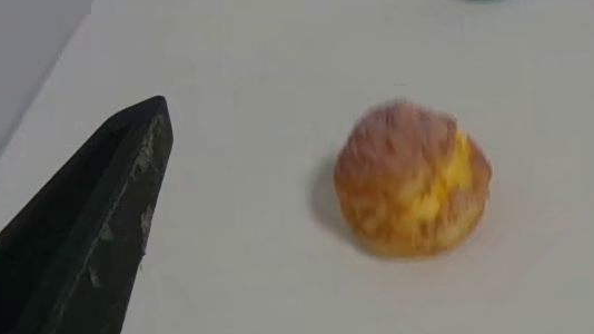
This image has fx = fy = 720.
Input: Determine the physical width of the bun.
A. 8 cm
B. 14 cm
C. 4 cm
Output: A
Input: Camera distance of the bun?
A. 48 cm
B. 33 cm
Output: B
